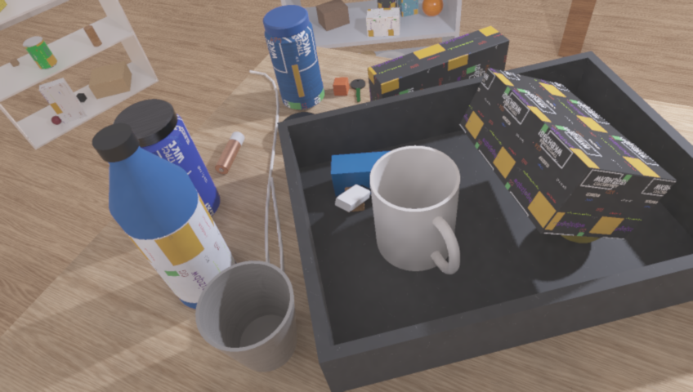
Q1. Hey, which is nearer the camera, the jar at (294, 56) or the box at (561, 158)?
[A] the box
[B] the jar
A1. A

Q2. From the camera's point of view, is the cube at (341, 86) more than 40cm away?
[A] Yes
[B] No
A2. A

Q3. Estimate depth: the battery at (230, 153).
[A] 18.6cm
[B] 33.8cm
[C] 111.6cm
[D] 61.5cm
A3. D

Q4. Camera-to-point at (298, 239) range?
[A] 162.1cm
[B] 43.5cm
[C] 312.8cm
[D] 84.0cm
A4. B

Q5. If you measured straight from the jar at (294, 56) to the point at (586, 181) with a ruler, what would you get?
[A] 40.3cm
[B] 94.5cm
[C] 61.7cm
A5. A

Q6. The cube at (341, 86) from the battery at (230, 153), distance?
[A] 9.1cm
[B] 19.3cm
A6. B

